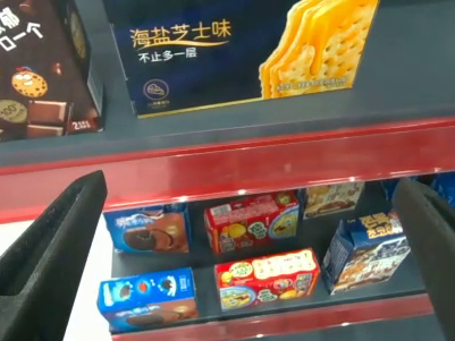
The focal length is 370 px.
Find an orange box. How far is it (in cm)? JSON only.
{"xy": [263, 279], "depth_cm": 50.2}
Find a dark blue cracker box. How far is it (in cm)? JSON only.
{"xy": [145, 300], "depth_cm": 48.6}
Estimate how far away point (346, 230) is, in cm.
47.1
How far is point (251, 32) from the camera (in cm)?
21.1
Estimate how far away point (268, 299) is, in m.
0.545
